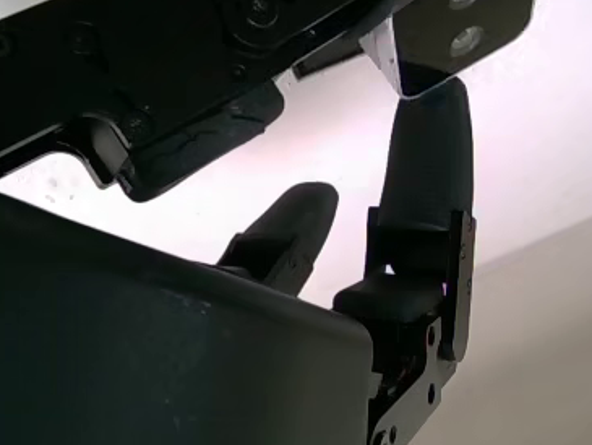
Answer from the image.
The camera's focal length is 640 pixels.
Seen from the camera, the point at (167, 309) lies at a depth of 67 mm.
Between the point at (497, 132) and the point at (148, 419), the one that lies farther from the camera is the point at (497, 132).
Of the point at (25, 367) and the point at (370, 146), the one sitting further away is the point at (370, 146).
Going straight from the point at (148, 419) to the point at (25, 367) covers 14 mm.
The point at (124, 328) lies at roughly 64 mm from the camera.
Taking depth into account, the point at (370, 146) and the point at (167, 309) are 275 mm apart.
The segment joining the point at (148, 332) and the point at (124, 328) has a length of 3 mm.
